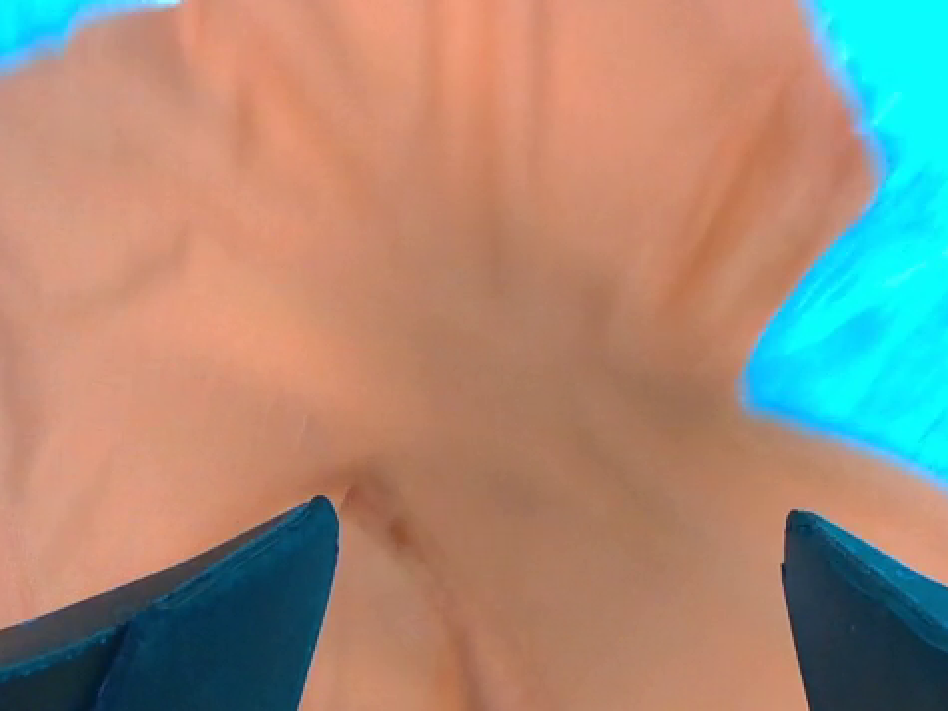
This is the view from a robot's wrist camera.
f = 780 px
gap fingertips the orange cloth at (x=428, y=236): 11 cm
